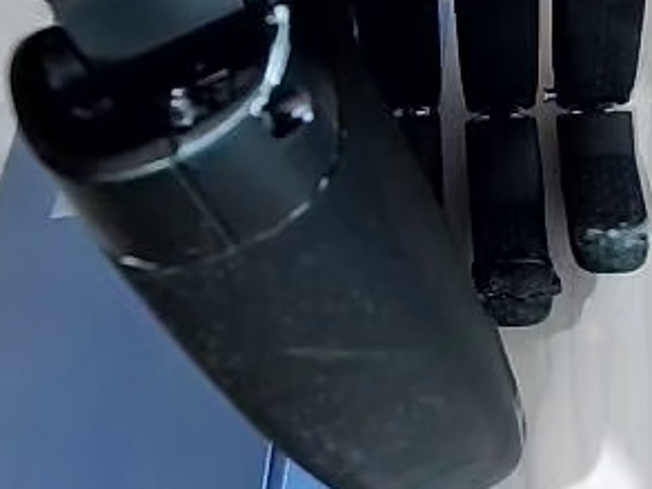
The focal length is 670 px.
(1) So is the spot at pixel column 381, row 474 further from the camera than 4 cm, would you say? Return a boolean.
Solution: true
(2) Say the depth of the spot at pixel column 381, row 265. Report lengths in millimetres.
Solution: It's roughly 66 mm from the lens.
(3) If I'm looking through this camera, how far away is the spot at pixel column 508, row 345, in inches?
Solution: About 6 in.
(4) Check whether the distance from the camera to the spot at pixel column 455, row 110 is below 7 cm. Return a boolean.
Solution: false
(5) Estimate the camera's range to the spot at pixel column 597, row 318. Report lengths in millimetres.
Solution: 133 mm from the camera.
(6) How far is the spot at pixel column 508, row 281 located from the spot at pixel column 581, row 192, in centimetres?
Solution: Roughly 2 cm in a straight line.
